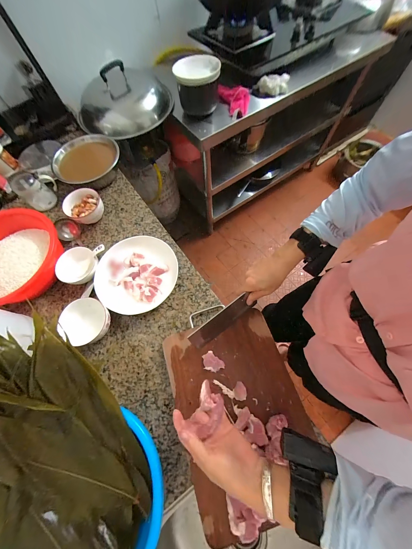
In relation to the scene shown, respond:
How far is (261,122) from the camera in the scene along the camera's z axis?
0.959 metres

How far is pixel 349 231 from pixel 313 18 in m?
1.085

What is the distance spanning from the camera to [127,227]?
634 mm

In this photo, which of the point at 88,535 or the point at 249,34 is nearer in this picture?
the point at 88,535

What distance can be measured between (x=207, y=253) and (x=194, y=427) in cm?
119.5

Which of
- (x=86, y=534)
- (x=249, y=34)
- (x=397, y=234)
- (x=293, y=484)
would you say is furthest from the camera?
(x=249, y=34)

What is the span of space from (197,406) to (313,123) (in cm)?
160.1

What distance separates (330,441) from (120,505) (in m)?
1.098

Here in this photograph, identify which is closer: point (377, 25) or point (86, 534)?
point (86, 534)

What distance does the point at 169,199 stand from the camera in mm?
1321

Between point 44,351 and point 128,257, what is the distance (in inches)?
11.89

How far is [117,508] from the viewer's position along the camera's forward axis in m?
0.337

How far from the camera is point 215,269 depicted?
1.375 metres

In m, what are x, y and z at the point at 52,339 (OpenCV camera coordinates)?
(-0.267, 0.112, 0.335)

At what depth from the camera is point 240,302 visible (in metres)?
0.426

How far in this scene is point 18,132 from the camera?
0.814 metres

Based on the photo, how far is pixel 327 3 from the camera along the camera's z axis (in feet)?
2.709

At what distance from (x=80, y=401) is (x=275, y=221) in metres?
1.680

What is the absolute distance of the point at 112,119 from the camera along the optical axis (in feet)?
2.698

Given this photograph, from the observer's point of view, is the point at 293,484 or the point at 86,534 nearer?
the point at 293,484

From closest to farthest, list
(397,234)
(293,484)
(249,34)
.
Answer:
1. (397,234)
2. (293,484)
3. (249,34)

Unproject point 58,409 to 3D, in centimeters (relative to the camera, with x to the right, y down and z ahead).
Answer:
(-24.0, 22.0, 31.4)

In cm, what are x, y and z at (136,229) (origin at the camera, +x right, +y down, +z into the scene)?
(-22.7, -14.8, 62.9)
